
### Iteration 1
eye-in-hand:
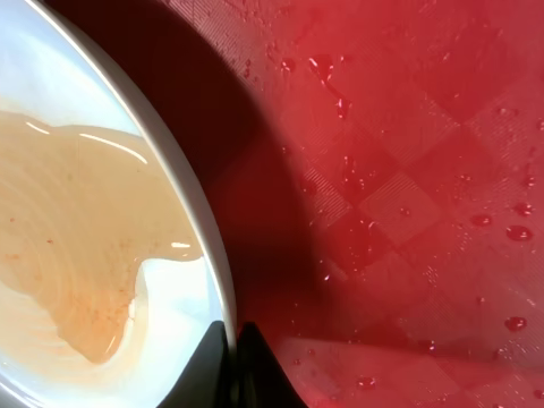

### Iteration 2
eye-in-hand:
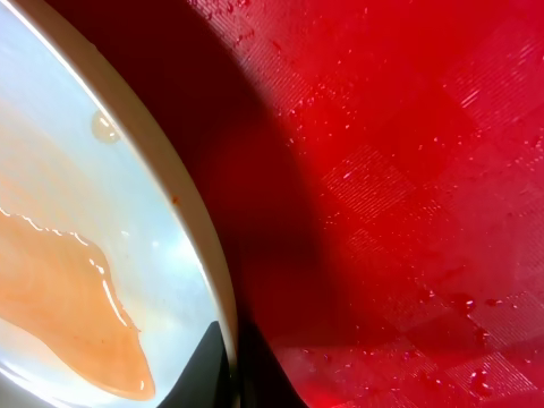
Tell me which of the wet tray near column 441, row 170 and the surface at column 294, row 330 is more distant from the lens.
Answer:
surface at column 294, row 330
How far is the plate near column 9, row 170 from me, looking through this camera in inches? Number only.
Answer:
3.5
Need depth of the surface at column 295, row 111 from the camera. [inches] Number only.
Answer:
2.8
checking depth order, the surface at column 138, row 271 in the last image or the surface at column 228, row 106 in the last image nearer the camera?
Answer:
surface at column 228, row 106 in the last image
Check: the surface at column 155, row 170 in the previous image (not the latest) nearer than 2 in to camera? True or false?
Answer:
False.
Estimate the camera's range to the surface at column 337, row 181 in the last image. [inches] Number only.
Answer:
3.0
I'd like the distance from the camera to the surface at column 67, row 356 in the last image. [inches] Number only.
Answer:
4.9
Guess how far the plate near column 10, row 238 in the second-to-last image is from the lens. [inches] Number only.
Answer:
4.5
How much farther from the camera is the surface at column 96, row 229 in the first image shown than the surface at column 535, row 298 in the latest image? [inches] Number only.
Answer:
1.0
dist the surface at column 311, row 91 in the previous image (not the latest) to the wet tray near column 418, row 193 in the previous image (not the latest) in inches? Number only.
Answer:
1.2
